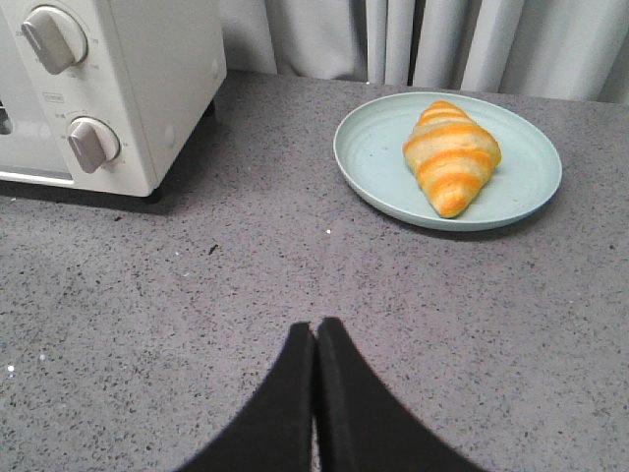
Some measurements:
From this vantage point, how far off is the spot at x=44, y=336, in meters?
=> 0.322 metres
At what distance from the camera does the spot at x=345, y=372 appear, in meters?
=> 0.087 metres
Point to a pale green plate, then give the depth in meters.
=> x=373, y=157, 0.470 metres
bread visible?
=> yep
